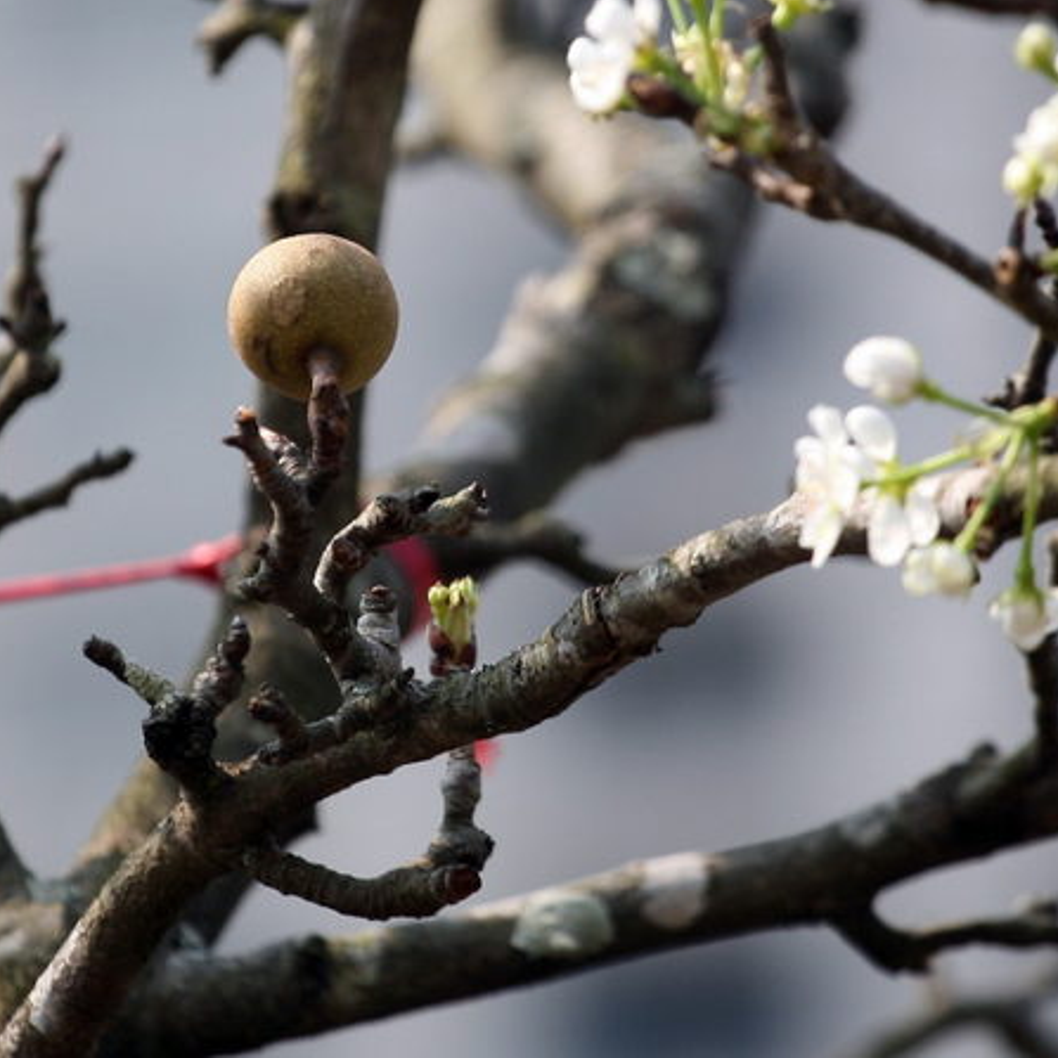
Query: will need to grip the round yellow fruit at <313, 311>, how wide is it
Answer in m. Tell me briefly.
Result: About 0.031 meters.
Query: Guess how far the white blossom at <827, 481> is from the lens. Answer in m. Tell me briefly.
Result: Roughly 0.426 meters.
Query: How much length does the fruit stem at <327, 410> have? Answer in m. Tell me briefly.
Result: Around 0.024 meters, longest side.
